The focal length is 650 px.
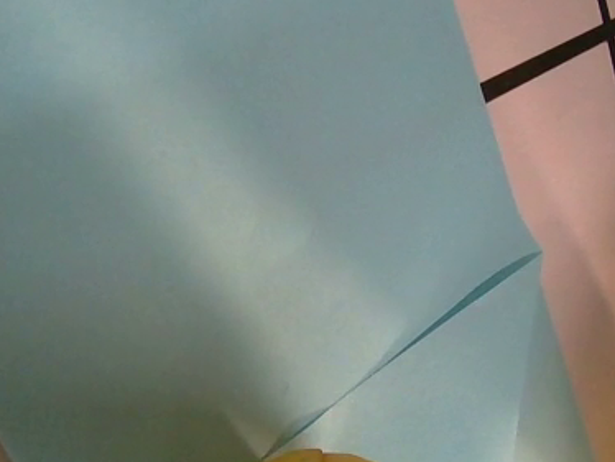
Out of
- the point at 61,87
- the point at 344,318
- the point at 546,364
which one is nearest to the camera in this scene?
the point at 61,87

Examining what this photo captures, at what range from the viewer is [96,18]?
0.08 meters

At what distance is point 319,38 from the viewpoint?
3.89 inches

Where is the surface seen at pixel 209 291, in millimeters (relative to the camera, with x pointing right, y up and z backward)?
(-13, -8, -86)

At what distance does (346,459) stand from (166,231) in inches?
1.52

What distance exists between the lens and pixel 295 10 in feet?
0.32

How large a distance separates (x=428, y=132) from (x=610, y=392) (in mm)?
81

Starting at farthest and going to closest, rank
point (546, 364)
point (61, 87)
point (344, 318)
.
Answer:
1. point (546, 364)
2. point (344, 318)
3. point (61, 87)

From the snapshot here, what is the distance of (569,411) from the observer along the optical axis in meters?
0.14

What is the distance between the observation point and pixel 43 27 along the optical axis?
74 millimetres

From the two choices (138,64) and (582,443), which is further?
(582,443)

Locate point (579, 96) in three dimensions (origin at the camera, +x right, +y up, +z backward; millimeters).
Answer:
(60, 30, -143)

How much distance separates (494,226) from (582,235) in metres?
0.03

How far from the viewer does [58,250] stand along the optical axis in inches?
2.91

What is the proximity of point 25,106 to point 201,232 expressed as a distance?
0.03 metres

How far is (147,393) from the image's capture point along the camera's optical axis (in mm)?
80

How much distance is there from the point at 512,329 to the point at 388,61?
5.7 cm

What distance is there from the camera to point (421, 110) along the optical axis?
0.367 ft

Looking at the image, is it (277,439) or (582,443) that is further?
(582,443)

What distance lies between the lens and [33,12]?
73 mm

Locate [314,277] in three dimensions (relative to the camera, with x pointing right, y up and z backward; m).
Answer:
(0.001, -0.007, -0.096)
